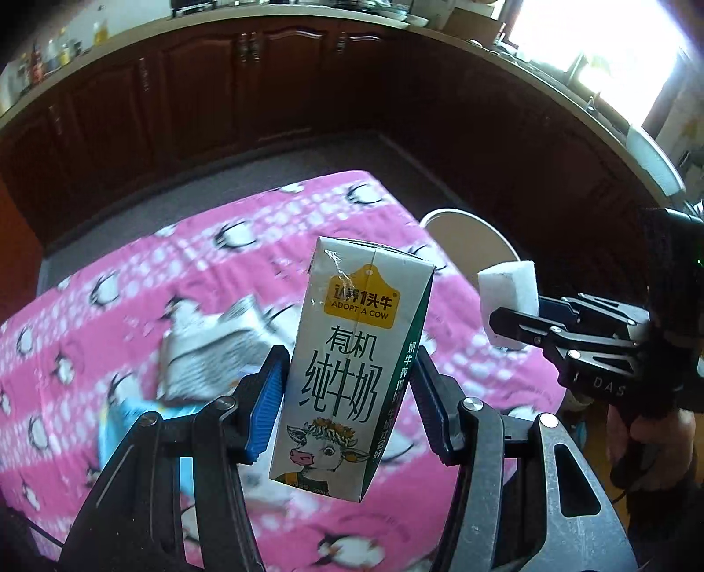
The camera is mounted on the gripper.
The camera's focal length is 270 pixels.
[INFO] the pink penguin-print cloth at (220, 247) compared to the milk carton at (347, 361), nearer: milk carton
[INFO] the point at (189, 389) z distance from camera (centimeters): 19
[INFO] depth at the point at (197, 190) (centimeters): 106
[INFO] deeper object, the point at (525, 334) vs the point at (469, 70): point at (469, 70)
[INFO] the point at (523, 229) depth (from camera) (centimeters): 100
